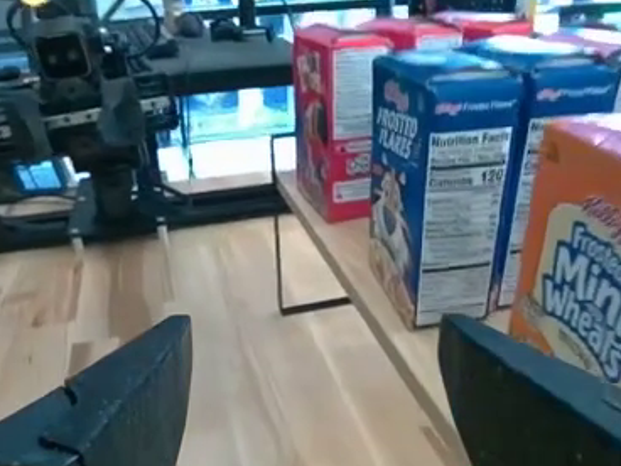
Query: Is the spot at (x=544, y=92) less than 600 mm from the camera?
Result: yes
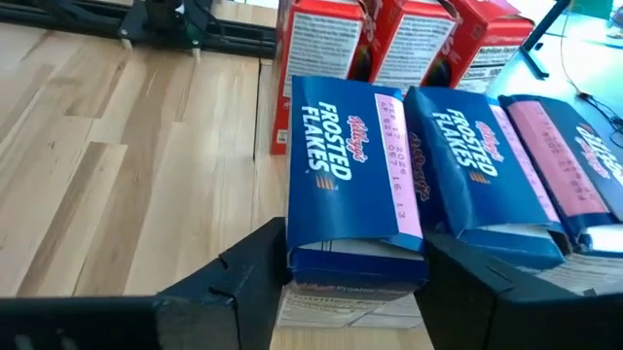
Query: Is the spot at (x=193, y=65) less than 710 mm from the camera?
Result: yes
